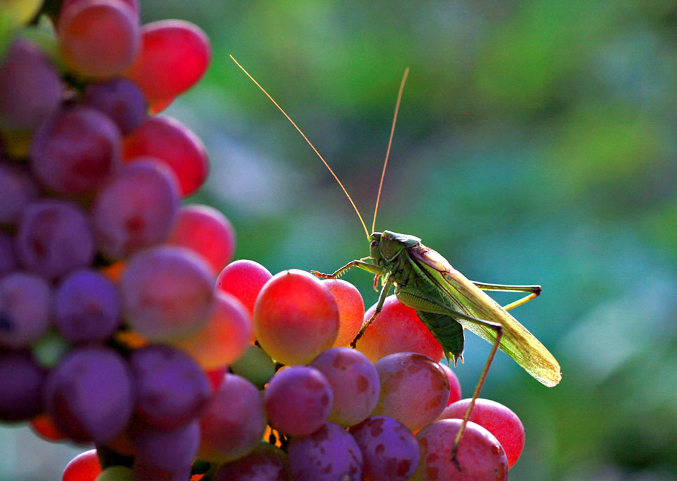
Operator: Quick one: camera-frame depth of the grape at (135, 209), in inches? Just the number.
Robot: 5.9
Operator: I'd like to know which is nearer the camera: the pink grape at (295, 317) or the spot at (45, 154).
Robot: spot at (45, 154)
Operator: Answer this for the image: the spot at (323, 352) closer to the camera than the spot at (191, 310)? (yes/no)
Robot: no
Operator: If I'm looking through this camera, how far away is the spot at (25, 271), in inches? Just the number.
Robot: 5.9
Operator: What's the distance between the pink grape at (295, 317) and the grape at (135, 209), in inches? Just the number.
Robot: 1.8
